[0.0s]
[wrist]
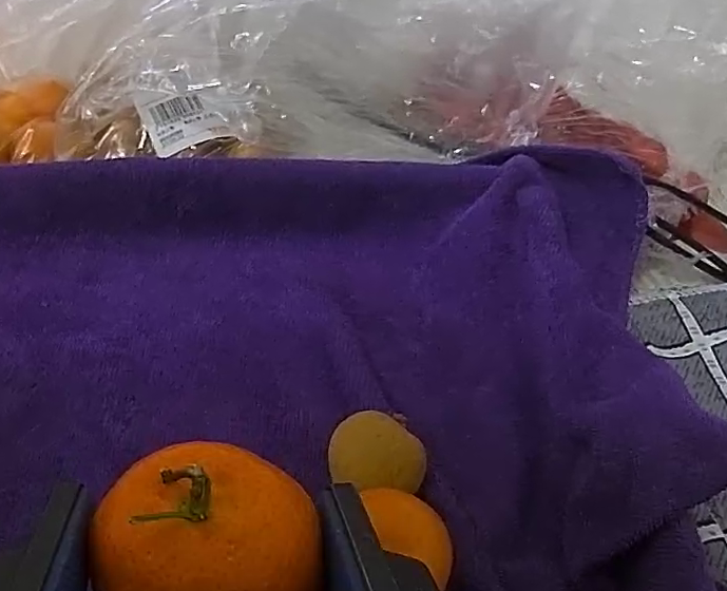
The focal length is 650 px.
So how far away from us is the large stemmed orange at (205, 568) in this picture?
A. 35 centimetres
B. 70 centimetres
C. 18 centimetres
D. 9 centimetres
D.
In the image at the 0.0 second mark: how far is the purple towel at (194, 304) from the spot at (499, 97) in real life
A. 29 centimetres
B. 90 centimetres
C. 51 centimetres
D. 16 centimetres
D.
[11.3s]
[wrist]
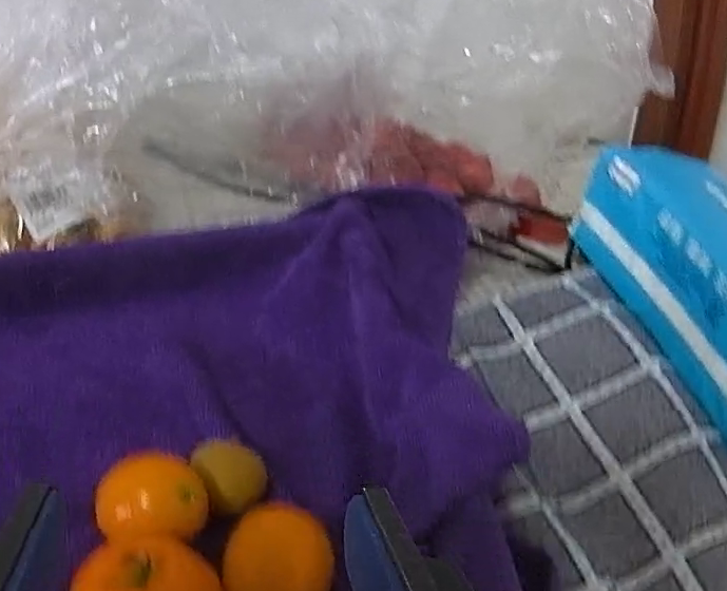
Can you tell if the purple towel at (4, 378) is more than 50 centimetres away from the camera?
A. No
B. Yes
A.
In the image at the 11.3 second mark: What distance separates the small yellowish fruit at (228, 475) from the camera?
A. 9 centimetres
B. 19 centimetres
B.
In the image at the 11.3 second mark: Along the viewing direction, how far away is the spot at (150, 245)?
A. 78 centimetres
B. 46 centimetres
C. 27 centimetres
C.
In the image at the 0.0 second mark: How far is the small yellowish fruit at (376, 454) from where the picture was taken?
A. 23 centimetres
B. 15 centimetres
B.
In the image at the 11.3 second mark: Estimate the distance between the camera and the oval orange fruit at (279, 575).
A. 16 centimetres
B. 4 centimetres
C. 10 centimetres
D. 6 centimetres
A.
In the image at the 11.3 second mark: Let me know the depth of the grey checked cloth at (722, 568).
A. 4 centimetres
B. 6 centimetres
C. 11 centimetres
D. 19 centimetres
D.
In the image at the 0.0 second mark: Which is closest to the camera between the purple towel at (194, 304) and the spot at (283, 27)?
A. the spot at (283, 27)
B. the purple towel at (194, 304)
B.
